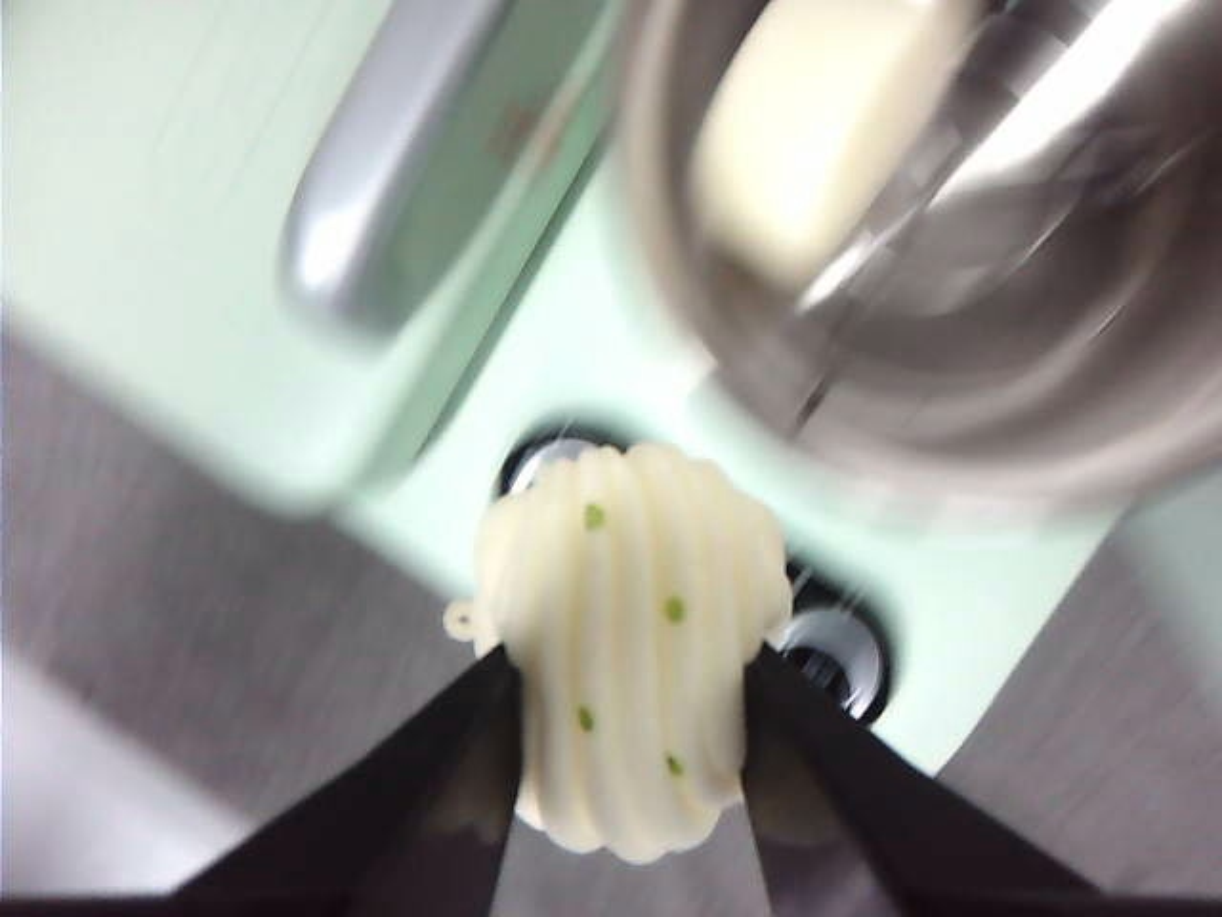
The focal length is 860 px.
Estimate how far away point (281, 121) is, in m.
0.231
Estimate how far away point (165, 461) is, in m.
0.342
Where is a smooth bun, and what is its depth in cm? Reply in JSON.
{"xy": [820, 127], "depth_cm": 17.9}
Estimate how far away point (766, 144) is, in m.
0.181
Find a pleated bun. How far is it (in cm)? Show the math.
Pixel: (631, 648)
Endpoints: (557, 843), (662, 446)
Size in pixels = √((662 − 557)² + (843 − 446)²) = 411 px
True size ≈ 5.7 cm
Depth = focal length × true size / size in pixels = 860 × 5.7 / 411 = 11.9 cm
